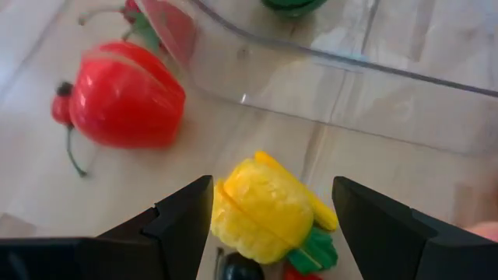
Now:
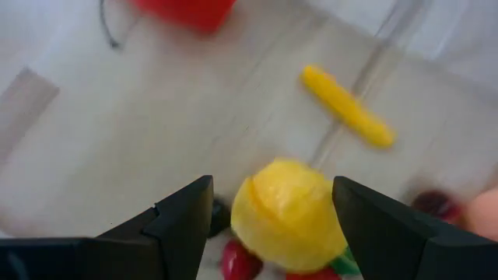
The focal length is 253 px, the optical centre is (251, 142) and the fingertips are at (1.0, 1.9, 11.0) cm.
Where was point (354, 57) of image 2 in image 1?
[297, 138]
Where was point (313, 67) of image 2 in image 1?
[264, 151]
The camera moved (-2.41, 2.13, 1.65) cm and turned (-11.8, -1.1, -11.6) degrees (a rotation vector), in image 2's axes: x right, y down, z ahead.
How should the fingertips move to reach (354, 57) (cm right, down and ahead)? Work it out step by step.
Same point in image 1: (297, 138)
Lens distortion: small
Corrected for the turn = (297, 138) rotated by (11.8, 1.1, 11.6) degrees = (308, 95)
Disparity in x = 308 − 354 = -46 px
Pixels from centre = 308 − 251 = 57 px
Depth = (focal length × move right − pixels from centre × move ahead) / disparity = (253 × (-2.41) − 57 × 1.65) / (-46) = (-609.73 − 94.05) / (-46) = -703.78 / (-46) = 15.3 cm
Right of the camera = (x − centre x) × depth / focal length = (354 − 251) × 15.3 / 253 = 6.2 cm
Down from the camera = (y − centre y) × depth / focal length = (57 − 142) × 15.3 / 253 = -5.1 cm
Offset = (right, down, depth) − fingertips = (6.2, -5.1, 15.3) − (1.0, 1.9, 11.0) = (5.2, -7.0, 4.3) cm
Between the fingers? no
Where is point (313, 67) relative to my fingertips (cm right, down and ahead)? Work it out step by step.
Same point in image 1: (264, 151)
Lens distortion: small
Corrected for the turn = (264, 151) rotated by (11.8, 1.1, 11.6) degrees = (272, 102)
Disparity in x = 272 − 313 = -41 px
Pixels from centre = 272 − 251 = 21 px
Depth = (focal length × move right − pixels from centre × move ahead) / disparity = (253 × (-2.41) − 21 × 1.65) / (-41) = (-609.73 − 34.65) / (-41) = -644.38 / (-41) = 15.7 cm
Right of the camera = (x − centre x) × depth / focal length = (313 − 251) × 15.7 / 253 = 3.8 cm
Down from the camera = (y − centre y) × depth / focal length = (67 − 142) × 15.7 / 253 = -4.7 cm
Offset = (right, down, depth) − fingertips = (3.8, -4.7, 15.7) − (1.0, 1.9, 11.0) = (2.8, -6.6, 4.7) cm
Between the fingers? no
